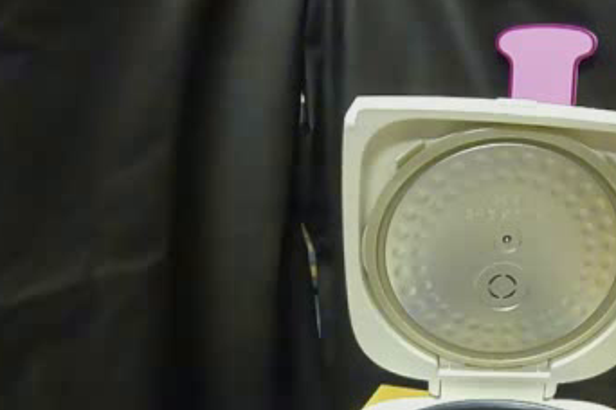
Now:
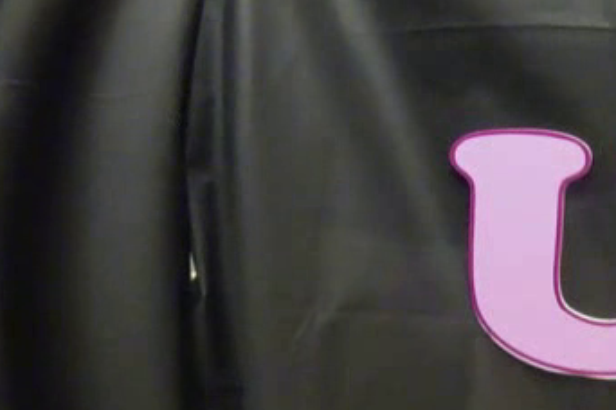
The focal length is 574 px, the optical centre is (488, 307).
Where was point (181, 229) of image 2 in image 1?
[299, 82]
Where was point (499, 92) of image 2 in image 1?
[532, 0]
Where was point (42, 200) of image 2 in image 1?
[207, 54]
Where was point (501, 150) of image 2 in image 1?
[532, 38]
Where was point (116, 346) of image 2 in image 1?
[245, 160]
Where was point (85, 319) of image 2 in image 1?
[227, 138]
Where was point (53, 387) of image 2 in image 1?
[198, 180]
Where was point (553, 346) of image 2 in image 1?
hidden
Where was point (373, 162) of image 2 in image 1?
[441, 46]
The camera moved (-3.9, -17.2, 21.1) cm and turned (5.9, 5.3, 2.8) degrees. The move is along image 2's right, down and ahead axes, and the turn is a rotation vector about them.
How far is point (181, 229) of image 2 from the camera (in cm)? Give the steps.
Same point in image 1: (299, 82)
Lens distortion: too large to triangulate
Depth ≈ 52.8 cm
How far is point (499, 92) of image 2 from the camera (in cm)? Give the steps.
Same point in image 1: (532, 0)
Lens distortion: too large to triangulate
Depth ≈ 54.4 cm
